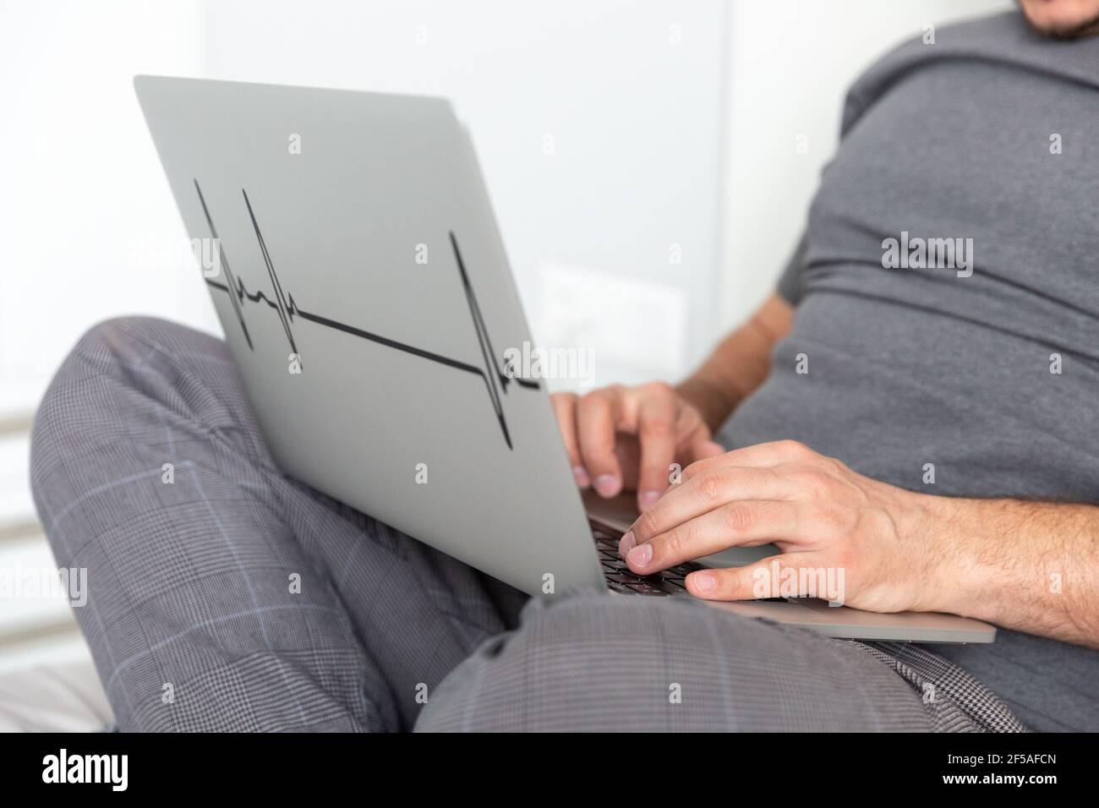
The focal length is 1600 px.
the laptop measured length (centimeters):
38.7
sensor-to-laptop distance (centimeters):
67.4
